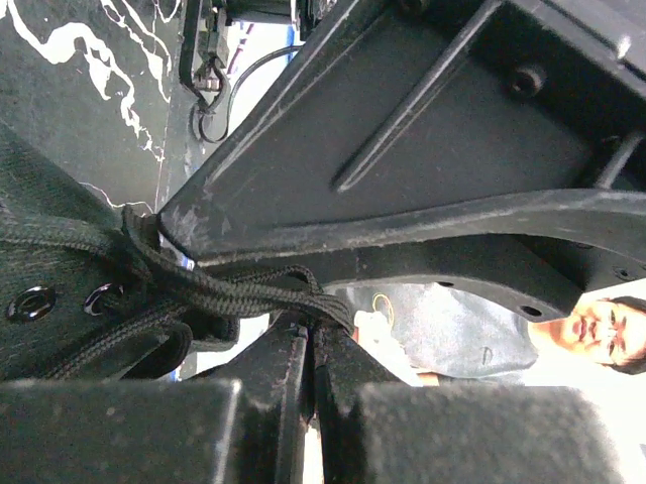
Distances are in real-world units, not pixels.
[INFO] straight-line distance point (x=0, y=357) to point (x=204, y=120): 27.3 cm
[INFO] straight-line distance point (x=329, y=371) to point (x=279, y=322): 3.4 cm
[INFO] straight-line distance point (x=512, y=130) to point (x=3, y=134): 11.5 cm
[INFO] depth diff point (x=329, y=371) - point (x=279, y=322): -3.1 cm
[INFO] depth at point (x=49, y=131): 16.7 cm
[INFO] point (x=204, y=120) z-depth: 33.4 cm
